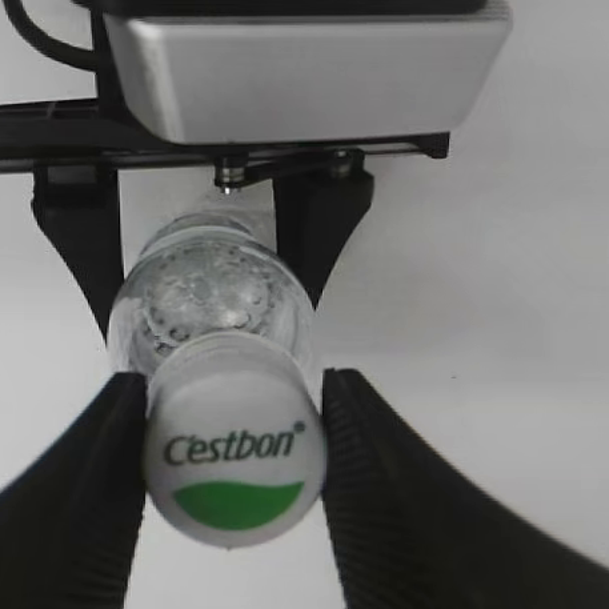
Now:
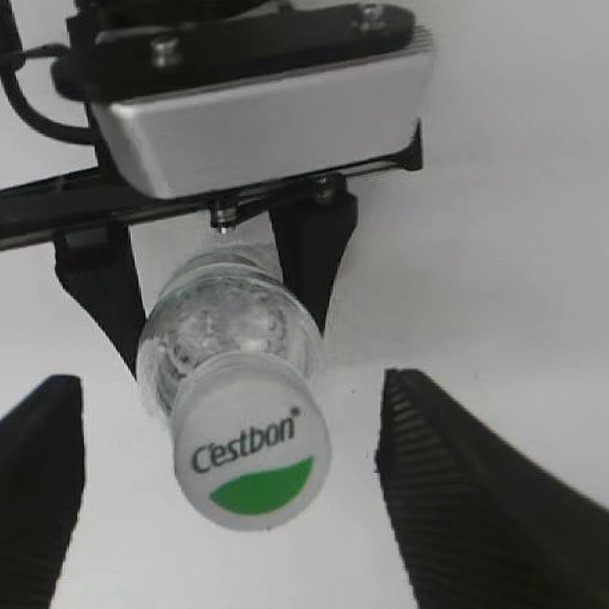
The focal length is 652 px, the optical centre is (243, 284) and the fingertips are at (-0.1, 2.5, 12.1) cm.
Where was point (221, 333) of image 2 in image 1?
[202, 300]
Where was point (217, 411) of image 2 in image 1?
[207, 401]
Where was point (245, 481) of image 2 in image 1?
[221, 489]
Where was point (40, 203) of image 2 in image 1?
[25, 127]
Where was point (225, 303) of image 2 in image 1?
[212, 269]
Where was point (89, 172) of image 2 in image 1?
[86, 102]
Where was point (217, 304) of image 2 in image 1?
[204, 270]
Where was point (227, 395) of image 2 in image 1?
[222, 385]
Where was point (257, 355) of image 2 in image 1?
[258, 340]
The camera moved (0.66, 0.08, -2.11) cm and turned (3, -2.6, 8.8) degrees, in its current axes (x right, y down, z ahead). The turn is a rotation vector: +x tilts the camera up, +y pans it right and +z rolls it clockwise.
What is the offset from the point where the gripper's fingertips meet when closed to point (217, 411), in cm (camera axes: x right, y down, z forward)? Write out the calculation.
Match in image 1: (207, 401)
Lens distortion: small
Corrected for the turn = (207, 401) rotated by (-3, 2.6, -8.8) degrees = (257, 438)
Shift in x = 257 − 217 = 40 px
Pixels from centre = 257 − 243 = 14 px
Depth = (focal length × move right − pixels from centre × move ahead) ÷ shift = (652 × 0.66 − 14 × (-2.11)) ÷ 40 = (430.32 − (-29.54)) ÷ 40 = 459.86 ÷ 40 = 11.5 cm
Right of the camera = (x − centre x) × depth ÷ focal length = (217 − 243) × 11.5 ÷ 652 = -0.5 cm
Down from the camera = (y − centre y) × depth ÷ focal length = (411 − 284) × 11.5 ÷ 652 = 2.2 cm
From the fingertips = (right, down, depth) − fingertips = (-0.5, 2.2, 11.5) − (-0.1, 2.5, 12.1) = (-0.4, -0.3, -0.6) cm
Between the fingers? yes
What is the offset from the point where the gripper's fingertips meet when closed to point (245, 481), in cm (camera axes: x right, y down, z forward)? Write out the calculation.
Match in image 1: (221, 489)
Lens distortion: small
Corrected for the turn = (221, 489) rotated by (-3, 2.6, -8.8) degrees = (285, 526)
Shift in y = 526 − 481 = 45 px
Pixels from centre = 526 − 284 = 242 px
Depth = (focal length × move down − pixels from centre × move ahead) ÷ shift = (652 × 0.08 − 242 × (-2.11)) ÷ 45 = (52.16 − (-510.62)) ÷ 45 = 562.78 ÷ 45 = 12.5 cm
Right of the camera = (x − centre x) × depth ÷ focal length = (245 − 243) × 12.5 ÷ 652 = 0.0 cm
Down from the camera = (y − centre y) × depth ÷ focal length = (481 − 284) × 12.5 ÷ 652 = 3.8 cm
From the fingertips = (right, down, depth) − fingertips = (0.0, 3.8, 12.5) − (-0.1, 2.5, 12.1) = (0.1, 1.3, 0.4) cm
Between the fingers? maybe
